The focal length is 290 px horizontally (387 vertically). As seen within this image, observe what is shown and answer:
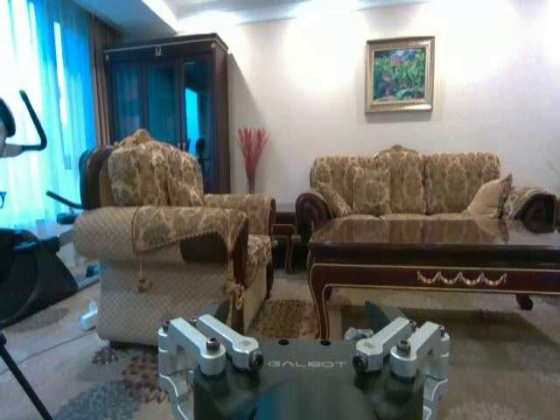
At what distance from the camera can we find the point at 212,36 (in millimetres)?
3344

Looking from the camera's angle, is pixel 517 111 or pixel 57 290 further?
pixel 517 111

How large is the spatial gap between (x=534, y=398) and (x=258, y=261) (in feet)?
4.932

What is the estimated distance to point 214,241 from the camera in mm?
1435

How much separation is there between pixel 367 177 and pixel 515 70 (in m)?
1.937

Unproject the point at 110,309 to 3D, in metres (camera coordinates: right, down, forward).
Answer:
(-1.056, 0.454, 1.715)

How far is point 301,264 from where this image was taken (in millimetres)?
3052

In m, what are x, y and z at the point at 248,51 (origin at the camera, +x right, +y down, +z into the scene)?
(-0.475, -1.567, 3.733)

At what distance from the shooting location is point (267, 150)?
376.7 centimetres

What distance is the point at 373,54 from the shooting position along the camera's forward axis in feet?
11.344

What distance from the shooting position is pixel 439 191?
122.84 inches

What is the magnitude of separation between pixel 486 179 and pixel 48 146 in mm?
4802

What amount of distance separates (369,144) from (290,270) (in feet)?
5.173

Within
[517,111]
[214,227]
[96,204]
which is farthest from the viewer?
[517,111]

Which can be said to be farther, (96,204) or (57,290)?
(57,290)

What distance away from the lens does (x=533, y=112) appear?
3.210 meters

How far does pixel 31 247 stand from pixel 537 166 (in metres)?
4.959

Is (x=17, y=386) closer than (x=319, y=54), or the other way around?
(x=17, y=386)

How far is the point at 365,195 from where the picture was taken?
122.75 inches

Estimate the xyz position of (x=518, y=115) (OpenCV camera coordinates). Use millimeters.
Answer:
(2683, -813, 3239)

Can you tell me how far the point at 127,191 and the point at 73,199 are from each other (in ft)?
7.828

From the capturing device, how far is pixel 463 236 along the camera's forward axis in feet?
5.670

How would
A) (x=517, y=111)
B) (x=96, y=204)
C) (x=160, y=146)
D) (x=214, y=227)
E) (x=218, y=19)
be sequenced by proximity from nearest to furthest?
(x=214, y=227), (x=96, y=204), (x=160, y=146), (x=517, y=111), (x=218, y=19)
